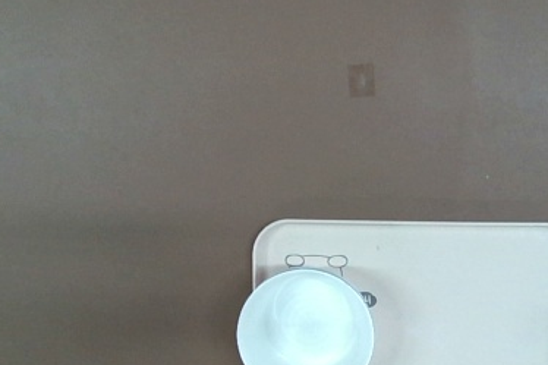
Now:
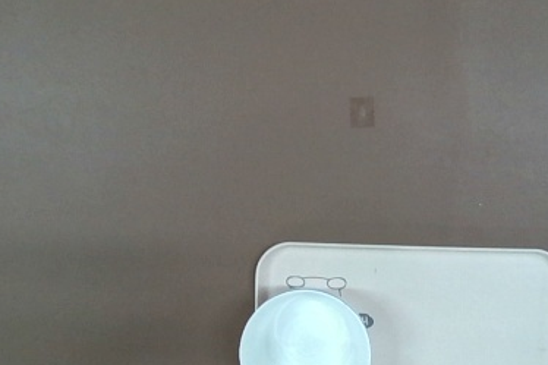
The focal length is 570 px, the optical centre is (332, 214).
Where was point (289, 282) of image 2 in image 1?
[288, 260]
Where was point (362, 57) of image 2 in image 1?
[361, 22]
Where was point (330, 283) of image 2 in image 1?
[331, 261]
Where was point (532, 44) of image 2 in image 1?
[543, 4]
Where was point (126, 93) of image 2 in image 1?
[112, 64]
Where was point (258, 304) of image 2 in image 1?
[256, 284]
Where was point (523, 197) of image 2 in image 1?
[533, 168]
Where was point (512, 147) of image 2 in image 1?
[521, 115]
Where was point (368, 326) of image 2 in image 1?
[371, 305]
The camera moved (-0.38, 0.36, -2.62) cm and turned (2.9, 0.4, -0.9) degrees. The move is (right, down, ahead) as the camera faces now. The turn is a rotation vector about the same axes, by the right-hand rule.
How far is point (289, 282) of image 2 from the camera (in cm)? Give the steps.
Match in image 1: (288, 260)
Lens distortion: small
With the camera's turn undone = (288, 260) rotated by (-2.9, -0.4, 0.9) degrees = (283, 288)
Disparity in x = 283 − 289 = -6 px, too small to triangulate
Depth ≈ 56.5 cm
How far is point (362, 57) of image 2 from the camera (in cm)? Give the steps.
Match in image 1: (361, 22)
Lens distortion: small
With the camera's turn undone = (361, 22) rotated by (-2.9, -0.4, 0.9) degrees = (359, 54)
Disparity in x = 359 − 362 = -3 px, too small to triangulate
Depth ≈ 55.2 cm
